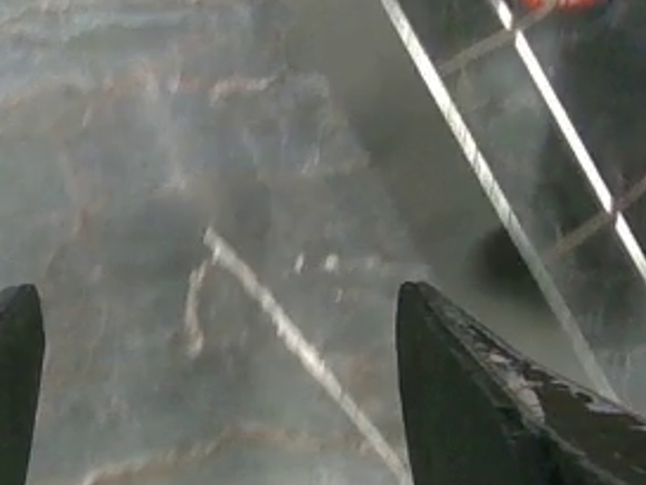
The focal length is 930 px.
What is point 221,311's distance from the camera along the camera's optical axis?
19.2 centimetres

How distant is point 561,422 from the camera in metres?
0.094

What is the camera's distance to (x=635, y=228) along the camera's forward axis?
0.752 ft

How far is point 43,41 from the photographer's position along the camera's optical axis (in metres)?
0.187

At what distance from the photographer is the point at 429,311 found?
131mm

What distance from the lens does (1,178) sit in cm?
18.0

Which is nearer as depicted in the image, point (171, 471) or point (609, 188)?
point (171, 471)

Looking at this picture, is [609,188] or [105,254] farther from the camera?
[609,188]

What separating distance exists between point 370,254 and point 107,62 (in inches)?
2.77

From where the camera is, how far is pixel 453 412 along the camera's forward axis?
11.3 cm

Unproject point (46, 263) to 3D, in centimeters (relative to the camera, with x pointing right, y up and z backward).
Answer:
(-5.6, -0.4, -18.1)

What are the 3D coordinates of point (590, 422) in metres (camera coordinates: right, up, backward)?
(0.026, -0.018, -0.095)

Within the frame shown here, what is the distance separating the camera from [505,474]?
0.093m

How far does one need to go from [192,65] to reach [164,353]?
62mm

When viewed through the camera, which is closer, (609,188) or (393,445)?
(393,445)

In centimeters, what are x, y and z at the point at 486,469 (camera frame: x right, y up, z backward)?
(1.7, -2.4, -10.0)

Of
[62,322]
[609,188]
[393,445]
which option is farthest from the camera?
[609,188]

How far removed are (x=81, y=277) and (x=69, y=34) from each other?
0.052 meters

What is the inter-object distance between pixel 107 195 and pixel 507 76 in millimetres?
100

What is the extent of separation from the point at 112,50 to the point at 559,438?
0.135m

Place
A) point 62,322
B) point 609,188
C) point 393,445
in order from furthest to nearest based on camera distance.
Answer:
1. point 609,188
2. point 393,445
3. point 62,322

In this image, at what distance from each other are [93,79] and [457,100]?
0.277 ft

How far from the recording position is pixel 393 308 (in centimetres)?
20.5
